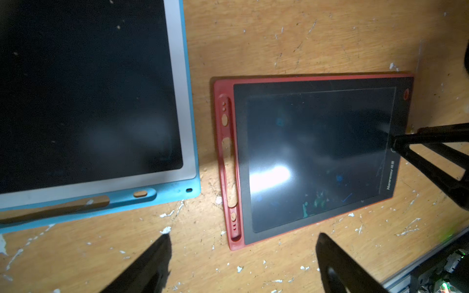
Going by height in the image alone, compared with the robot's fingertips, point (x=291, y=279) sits lower.
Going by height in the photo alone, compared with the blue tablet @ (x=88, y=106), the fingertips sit lower.
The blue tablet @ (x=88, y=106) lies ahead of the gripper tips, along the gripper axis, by 0.039 m.
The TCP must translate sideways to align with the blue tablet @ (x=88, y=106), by 0.093 m left.
